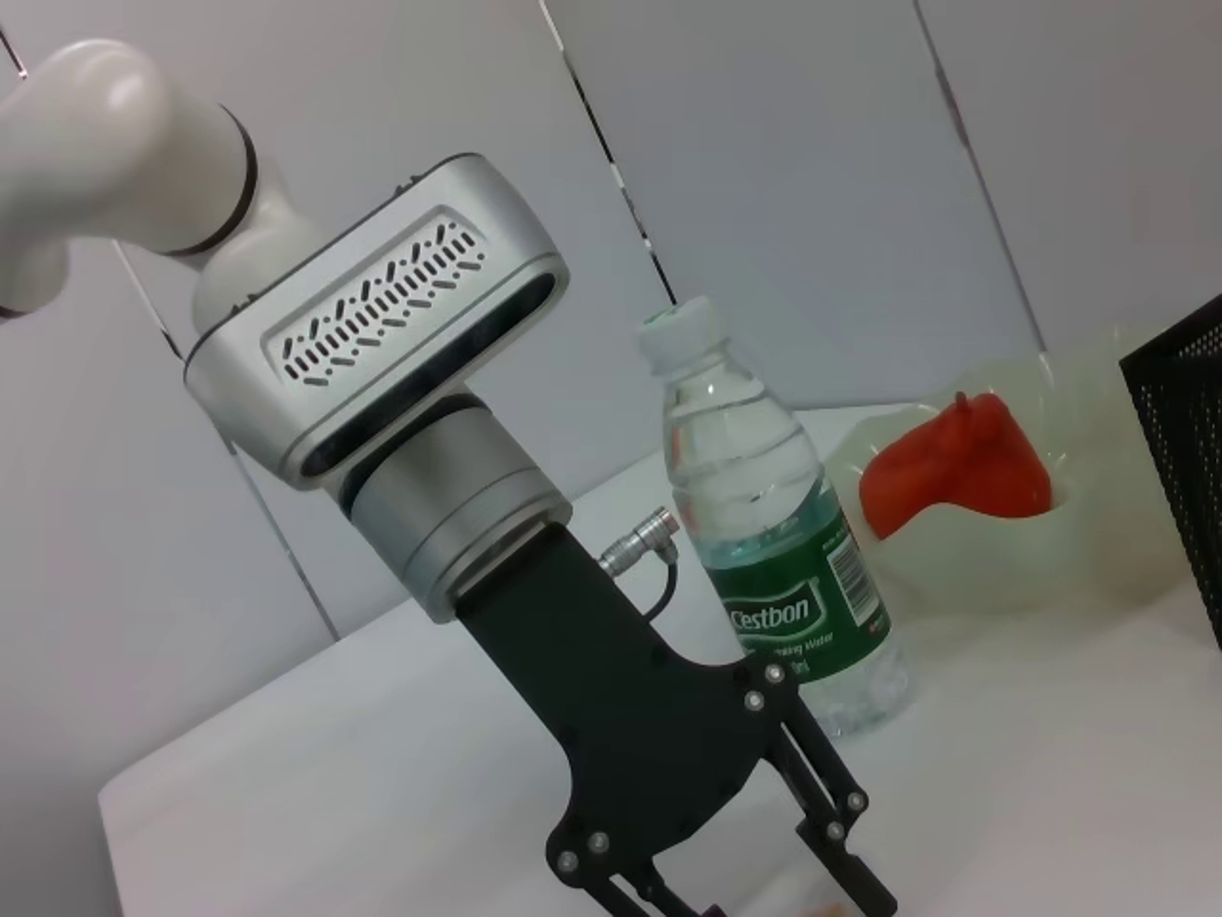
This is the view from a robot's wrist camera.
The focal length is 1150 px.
(1) Is the breadth of the bottle smaller than 3.7 cm?
Solution: No.
(2) Tell me how long the bottle is, end to end. I need it in cm. Leave out the unit.
Solution: 18.0
(3) I'm trying to figure out if the orange or the bottle is closer to the camera. Which?
Solution: bottle
